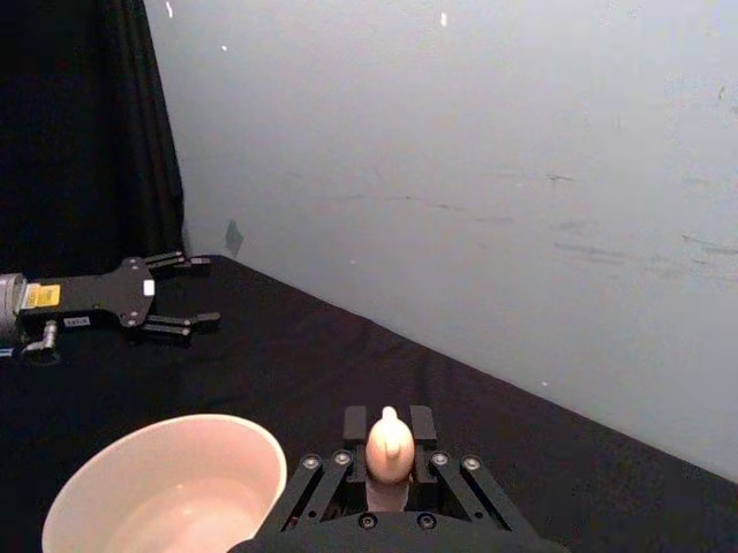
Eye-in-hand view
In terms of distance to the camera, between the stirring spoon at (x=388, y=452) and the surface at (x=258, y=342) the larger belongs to the surface at (x=258, y=342).
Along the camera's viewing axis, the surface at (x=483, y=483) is 13 cm out.
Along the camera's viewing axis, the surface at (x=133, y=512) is 30 cm out.
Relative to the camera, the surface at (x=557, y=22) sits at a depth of 36 cm.
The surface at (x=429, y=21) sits 45 cm from the camera.
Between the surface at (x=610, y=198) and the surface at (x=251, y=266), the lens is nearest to the surface at (x=610, y=198).
